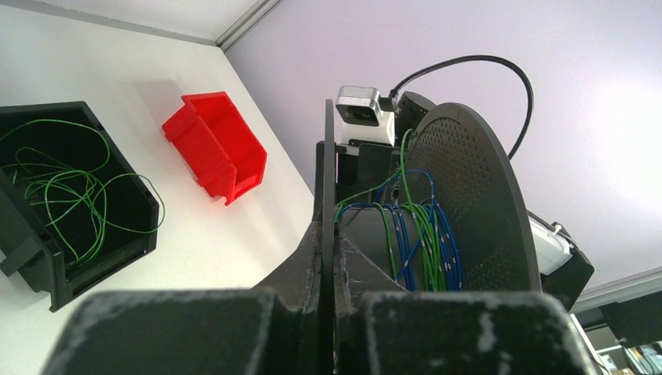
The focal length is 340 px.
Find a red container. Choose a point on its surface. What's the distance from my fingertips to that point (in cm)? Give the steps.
Where the fingertips would meet: at (329, 228), depth ≈ 14.9 cm
Red container: at (215, 141), depth ≈ 52.9 cm
Forward = object depth - fingertip depth = 52.9 - 14.9 = 38.0 cm
Right of the fingertips ≈ -18.4 cm
Down from the fingertips ≈ -9.3 cm
Total distance = sqrt(forward^2 + right^2 + down^2) = sqrt(38.0^2 + (-18.4)^2 + (-9.3)^2) = 43.2 cm
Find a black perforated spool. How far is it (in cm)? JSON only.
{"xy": [456, 150], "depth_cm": 16.5}
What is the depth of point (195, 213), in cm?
52.9
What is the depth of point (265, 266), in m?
0.604
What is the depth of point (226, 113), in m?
0.630
